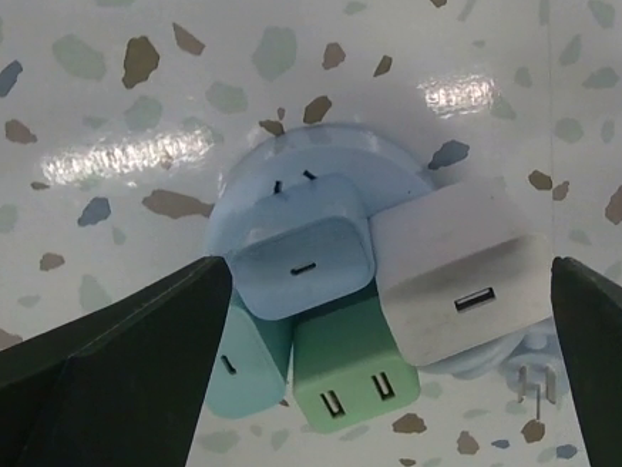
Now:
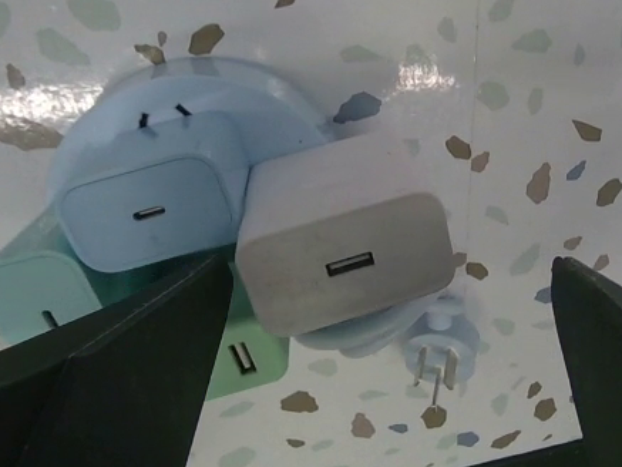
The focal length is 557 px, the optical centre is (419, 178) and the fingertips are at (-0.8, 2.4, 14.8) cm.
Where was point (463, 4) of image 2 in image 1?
[536, 54]
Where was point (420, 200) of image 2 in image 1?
[529, 240]
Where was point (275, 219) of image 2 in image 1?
[408, 266]
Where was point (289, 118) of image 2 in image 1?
[395, 172]
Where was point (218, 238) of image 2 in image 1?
[359, 284]
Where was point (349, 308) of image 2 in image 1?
[476, 337]
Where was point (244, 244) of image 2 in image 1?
[386, 289]
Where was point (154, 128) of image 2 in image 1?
[287, 193]
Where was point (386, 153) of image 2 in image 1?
[489, 197]
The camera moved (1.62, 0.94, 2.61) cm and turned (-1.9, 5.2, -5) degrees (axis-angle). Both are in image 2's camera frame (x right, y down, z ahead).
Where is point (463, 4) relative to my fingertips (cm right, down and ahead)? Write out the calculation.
Match in image 1: (536, 54)
Lens distortion: small
Corrected for the turn = (536, 54) rotated by (1.9, -5.2, 5) degrees = (496, 45)
Parallax in y = 45 - 4 = 41 px
Pixels from centre = 45 - 178 = -133 px
Depth = (focal length · move down - pixels from centre · move ahead) / parallax = (557 · 0.94 - (-133) · 2.61) / 41 = (523.58 - (-347.13)) / 41 = 870.71 / 41 = 21.2 cm
Right of the camera = (x - centre x) · depth / focal length = (463 - 419) · 21.2 / 557 = 1.7 cm
Down from the camera = (y - centre y) · depth / focal length = (4 - 178) · 21.2 / 557 = -6.6 cm
From the fingertips = (right, down, depth) - fingertips = (1.7, -6.6, 21.2) - (-0.8, 2.4, 14.8) = (2.5, -9.0, 6.4) cm
Between the fingers? no
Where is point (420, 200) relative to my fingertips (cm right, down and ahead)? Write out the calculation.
Match in image 1: (529, 240)
Lens distortion: small
Corrected for the turn = (529, 240) rotated by (1.9, -5.2, 5) degrees = (472, 228)
Parallax in x = 472 - 420 = 52 px
Pixels from centre = 472 - 419 = 53 px
Depth = (focal length · move right - pixels from centre · move ahead) / parallax = (557 · 1.62 - 53 · 2.61) / 52 = (902.34 - 138.33) / 52 = 764.01 / 52 = 14.7 cm
Right of the camera = (x - centre x) · depth / focal length = (420 - 419) · 14.7 / 557 = 0.0 cm
Down from the camera = (y - centre y) · depth / focal length = (200 - 178) · 14.7 / 557 = 0.6 cm
From the fingertips = (right, down, depth) - fingertips = (0.0, 0.6, 14.7) - (-0.8, 2.4, 14.8) = (0.8, -1.8, -0.1) cm
Between the fingers? maybe
